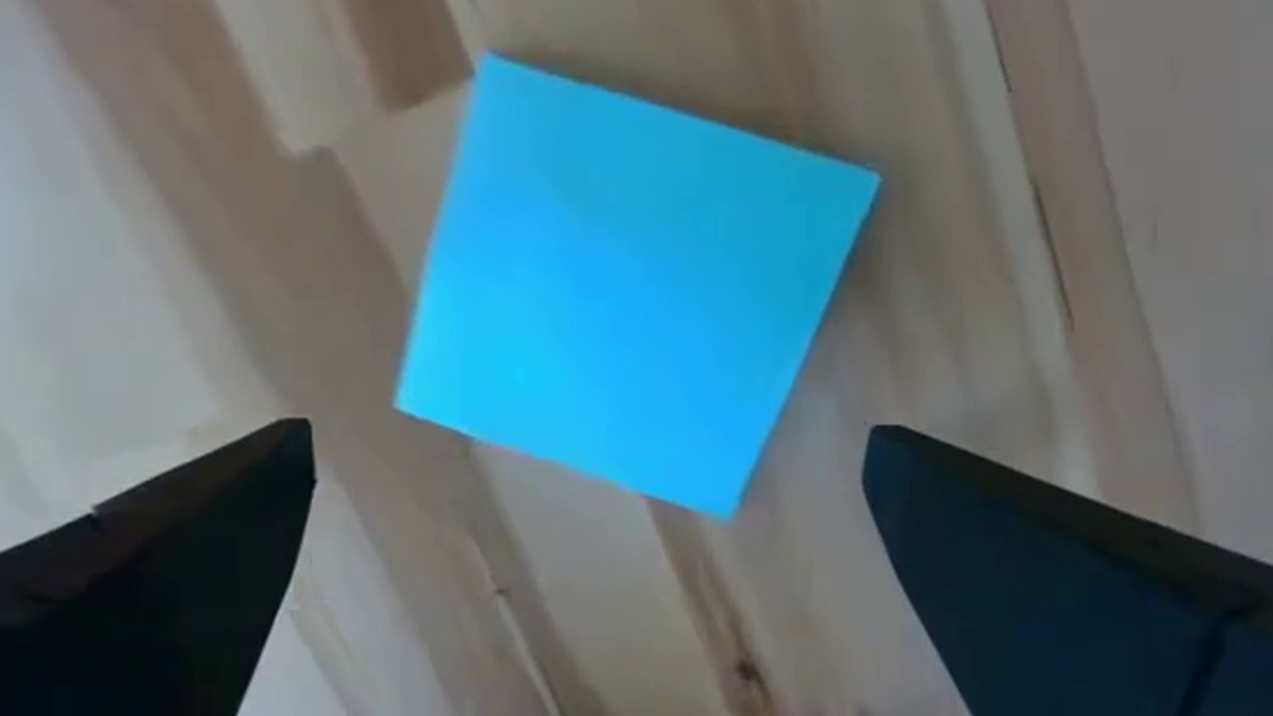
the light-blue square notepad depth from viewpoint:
14.5 cm.
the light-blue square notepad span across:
7.7 cm.
